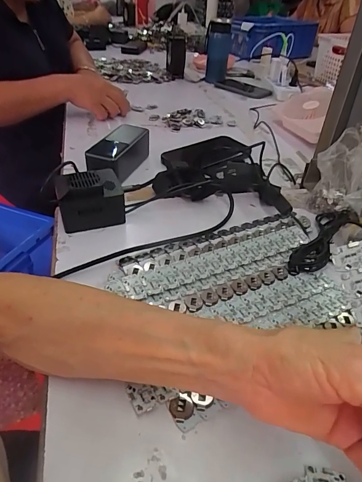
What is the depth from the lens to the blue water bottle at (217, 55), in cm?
102.1
